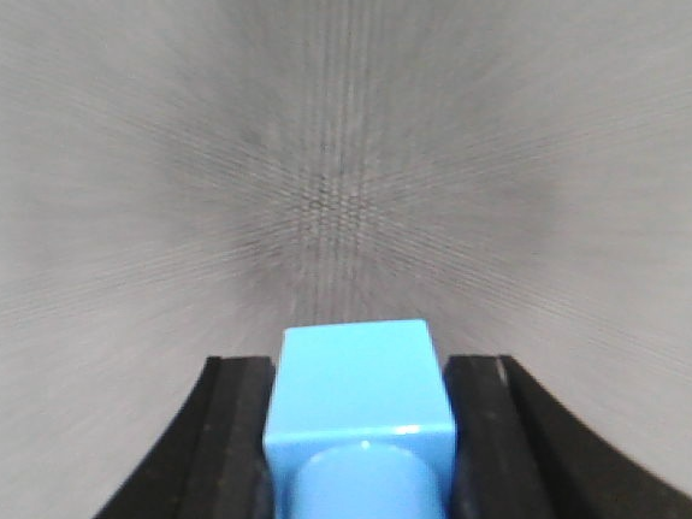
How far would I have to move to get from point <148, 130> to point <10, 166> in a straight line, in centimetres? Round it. 4 cm
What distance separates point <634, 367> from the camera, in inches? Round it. 7 in
